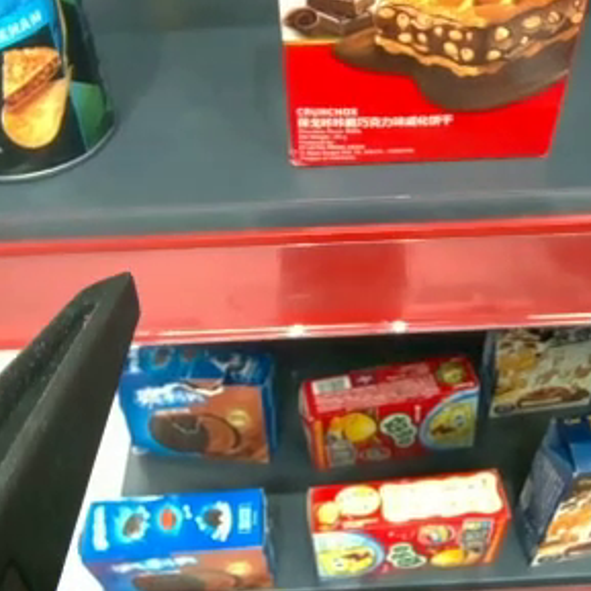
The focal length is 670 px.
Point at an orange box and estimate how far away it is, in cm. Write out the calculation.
Location: (405, 524)
Endpoints: (314, 534), (510, 515)
Span in pixels = sqrt((510 - 314)^2 + (534 - 515)^2) = 197 px
Real span ≈ 14.0 cm
Depth = focal length * real span / span in pixels = 670 * 14.0 / 197 = 47.6 cm
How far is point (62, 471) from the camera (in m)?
0.10
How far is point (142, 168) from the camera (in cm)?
24.5
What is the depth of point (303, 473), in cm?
58.1
